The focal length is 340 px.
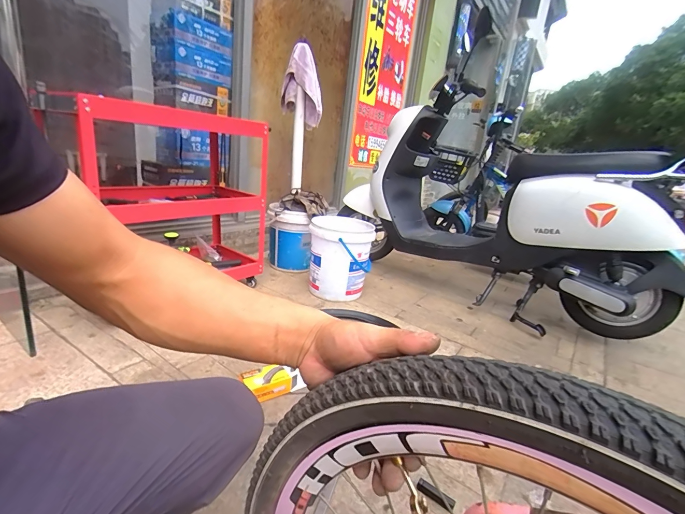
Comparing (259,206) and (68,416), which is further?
(259,206)

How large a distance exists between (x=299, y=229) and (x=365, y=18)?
1410mm

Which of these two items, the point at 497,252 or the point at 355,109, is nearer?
the point at 497,252

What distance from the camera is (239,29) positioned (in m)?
1.555

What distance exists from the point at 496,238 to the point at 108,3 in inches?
66.70

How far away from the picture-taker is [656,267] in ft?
4.113

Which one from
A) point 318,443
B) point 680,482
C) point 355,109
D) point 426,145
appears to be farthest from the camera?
point 355,109

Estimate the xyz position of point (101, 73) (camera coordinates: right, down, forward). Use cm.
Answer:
(-86.9, -66.0, 123.6)

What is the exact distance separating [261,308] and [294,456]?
5.09 inches

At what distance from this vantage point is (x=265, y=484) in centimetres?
31.3

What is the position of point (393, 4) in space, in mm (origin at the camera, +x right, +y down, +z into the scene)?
(337, -1670, 2267)

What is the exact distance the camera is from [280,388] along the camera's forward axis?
900mm

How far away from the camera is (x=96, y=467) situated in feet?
1.083

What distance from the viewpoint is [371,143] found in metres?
2.576

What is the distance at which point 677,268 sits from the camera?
48.73 inches

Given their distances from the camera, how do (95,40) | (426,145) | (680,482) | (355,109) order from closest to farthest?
(680,482)
(95,40)
(426,145)
(355,109)

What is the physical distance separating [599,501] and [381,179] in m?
1.535

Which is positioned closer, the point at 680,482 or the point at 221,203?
the point at 680,482

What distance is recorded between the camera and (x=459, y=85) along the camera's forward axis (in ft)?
4.532

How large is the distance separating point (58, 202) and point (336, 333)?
0.757 ft

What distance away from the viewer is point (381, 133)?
2.630 meters

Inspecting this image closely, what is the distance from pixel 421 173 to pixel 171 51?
1178 mm

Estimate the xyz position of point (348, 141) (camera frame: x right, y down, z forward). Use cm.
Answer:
(4.4, -78.9, 234.6)
